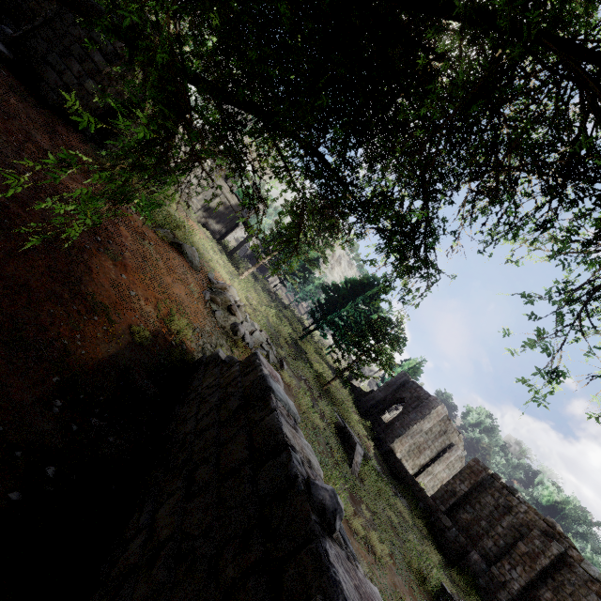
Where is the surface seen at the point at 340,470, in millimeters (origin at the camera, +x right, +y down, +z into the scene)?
(1770, 7560, 13328)

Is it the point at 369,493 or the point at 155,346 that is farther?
the point at 369,493

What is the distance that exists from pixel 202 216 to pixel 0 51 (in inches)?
711

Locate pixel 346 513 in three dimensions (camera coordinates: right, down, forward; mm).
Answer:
(1558, 7277, 10281)

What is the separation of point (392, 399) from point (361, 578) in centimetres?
2944

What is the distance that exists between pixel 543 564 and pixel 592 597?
5.96 feet

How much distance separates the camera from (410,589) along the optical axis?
34.2 ft

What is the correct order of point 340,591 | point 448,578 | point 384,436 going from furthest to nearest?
point 384,436 > point 448,578 > point 340,591

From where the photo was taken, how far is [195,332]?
31.0ft

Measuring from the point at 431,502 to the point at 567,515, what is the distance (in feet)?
143

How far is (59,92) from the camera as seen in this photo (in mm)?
10289

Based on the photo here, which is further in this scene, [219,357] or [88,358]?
[219,357]

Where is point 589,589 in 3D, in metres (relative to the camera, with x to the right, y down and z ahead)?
(13.51, 13.51, 14.06)

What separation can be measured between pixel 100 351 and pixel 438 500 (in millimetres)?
23638

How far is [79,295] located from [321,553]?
243 inches

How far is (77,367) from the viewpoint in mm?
4934

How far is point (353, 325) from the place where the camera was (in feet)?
98.5

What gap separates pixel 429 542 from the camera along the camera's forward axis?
1650 centimetres

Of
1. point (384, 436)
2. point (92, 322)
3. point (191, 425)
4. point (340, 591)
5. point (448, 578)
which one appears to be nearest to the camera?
point (340, 591)

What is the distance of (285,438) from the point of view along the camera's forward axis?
3.32 meters

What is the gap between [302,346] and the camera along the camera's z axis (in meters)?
27.7

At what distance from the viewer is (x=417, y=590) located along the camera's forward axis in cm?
1081

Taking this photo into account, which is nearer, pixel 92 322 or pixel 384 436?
pixel 92 322
